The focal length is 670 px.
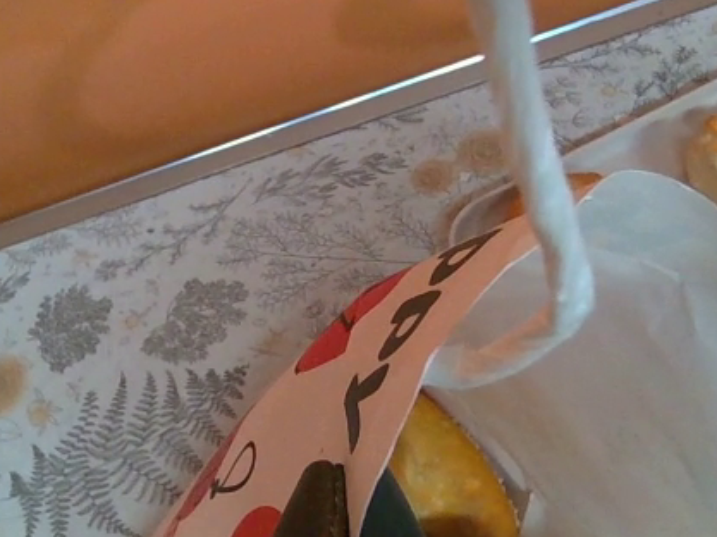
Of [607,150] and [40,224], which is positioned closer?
[607,150]

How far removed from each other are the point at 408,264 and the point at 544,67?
0.186 meters

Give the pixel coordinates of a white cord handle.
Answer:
[513,76]

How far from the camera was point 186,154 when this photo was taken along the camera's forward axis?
1.712 feet

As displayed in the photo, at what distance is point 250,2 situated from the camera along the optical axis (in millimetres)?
435

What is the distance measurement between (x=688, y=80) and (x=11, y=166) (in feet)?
1.582

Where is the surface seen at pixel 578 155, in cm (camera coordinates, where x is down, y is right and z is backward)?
(-7.2, 14.0, -43.2)

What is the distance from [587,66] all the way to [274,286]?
0.885ft

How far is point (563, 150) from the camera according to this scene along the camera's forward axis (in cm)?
44.6

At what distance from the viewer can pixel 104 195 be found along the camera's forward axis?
0.500 metres

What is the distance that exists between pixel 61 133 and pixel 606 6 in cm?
42.2

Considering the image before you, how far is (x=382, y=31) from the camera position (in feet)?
1.590

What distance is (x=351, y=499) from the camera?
0.078 metres

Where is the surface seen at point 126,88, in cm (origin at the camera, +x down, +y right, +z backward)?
(-12.5, -16.2, -46.0)

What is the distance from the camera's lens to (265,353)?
16.00 inches

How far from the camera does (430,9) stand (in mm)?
481

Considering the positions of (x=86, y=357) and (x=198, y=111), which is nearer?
(x=86, y=357)

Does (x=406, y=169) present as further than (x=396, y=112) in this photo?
No
